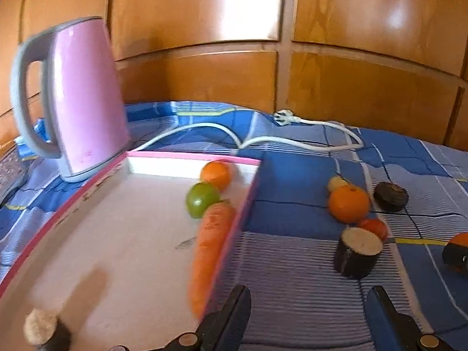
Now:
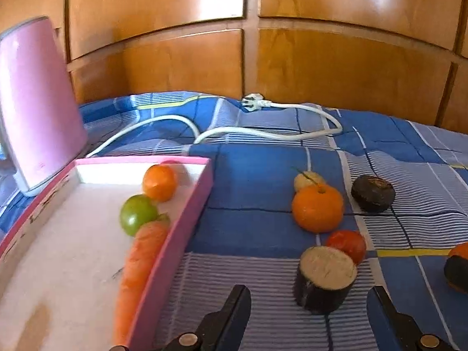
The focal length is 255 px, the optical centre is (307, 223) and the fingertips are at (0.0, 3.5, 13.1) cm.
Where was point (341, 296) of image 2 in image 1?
[370, 265]
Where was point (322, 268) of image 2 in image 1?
[358, 241]
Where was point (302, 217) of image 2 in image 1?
[337, 210]
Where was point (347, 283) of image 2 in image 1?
[378, 251]
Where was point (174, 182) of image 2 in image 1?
[229, 177]
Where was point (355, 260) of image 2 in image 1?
[382, 239]
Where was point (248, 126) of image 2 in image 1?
[284, 137]
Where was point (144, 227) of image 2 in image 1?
[212, 206]
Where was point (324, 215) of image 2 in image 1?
[354, 208]
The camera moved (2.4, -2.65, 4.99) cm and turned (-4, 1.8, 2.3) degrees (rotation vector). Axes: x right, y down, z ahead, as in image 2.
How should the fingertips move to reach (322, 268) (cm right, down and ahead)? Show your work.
In image 1: (358, 241)
Lens distortion: small
Without the rotation = (358, 241) rotated by (4, -1.8, -2.3) degrees = (350, 221)
Disparity in y = 221 − 268 = -47 px
Pixels from centre = 221 − 223 = -2 px
Depth = (focal length × move down − pixels from centre × move ahead) ÷ disparity = (255 × (-2.65) − (-2) × 4.99) ÷ (-47) = (-675.75 − (-9.98)) ÷ (-47) = -665.77 ÷ (-47) = 14.2 cm
Right of the camera = (x − centre x) × depth ÷ focal length = (322 − 307) × 14.2 ÷ 255 = 0.8 cm
Down from the camera = (y − centre y) × depth ÷ focal length = (268 − 223) × 14.2 ÷ 255 = 2.5 cm
From the fingertips = (right, down, depth) − fingertips = (0.8, 2.5, 14.2) − (0.0, 3.5, 13.1) = (0.8, -1.0, 1.1) cm
Would the fingertips close on that exact spot? maybe
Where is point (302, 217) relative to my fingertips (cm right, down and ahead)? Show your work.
In image 1: (337, 210)
Lens distortion: small
Without the rotation = (337, 210) rotated by (4, -1.8, -2.3) degrees = (328, 191)
Disparity in x = 328 − 302 = 26 px
Pixels from centre = 328 − 307 = 21 px
Depth = (focal length × move right − pixels from centre × move ahead) ÷ disparity = (255 × 2.4 − 21 × 4.99) ÷ 26 = (612 − 104.79) ÷ 26 = 507.21 ÷ 26 = 19.5 cm
Right of the camera = (x − centre x) × depth ÷ focal length = (302 − 307) × 19.5 ÷ 255 = -0.4 cm
Down from the camera = (y − centre y) × depth ÷ focal length = (217 − 223) × 19.5 ÷ 255 = -0.5 cm
From the fingertips = (right, down, depth) − fingertips = (-0.4, -0.5, 19.5) − (0.0, 3.5, 13.1) = (-0.4, -4.0, 6.4) cm
Would the fingertips close on that exact spot? no
